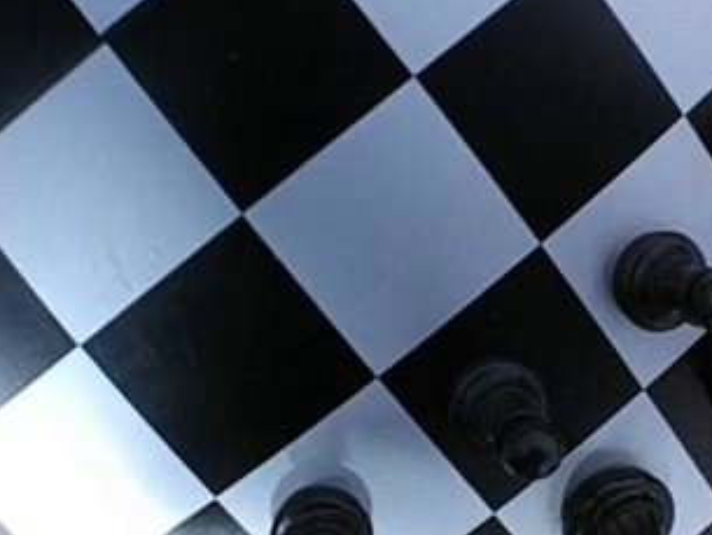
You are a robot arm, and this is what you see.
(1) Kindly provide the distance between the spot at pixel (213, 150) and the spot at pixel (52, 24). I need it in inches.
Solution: Around 1.2 in.
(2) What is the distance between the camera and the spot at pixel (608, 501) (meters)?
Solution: Around 0.119 m.
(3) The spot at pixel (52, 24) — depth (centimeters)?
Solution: Around 10.4 cm.
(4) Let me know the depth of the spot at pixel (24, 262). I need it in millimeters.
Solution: Around 110 mm.
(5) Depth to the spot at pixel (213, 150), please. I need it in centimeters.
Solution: Around 11.0 cm.
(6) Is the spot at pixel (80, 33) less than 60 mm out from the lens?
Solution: No.
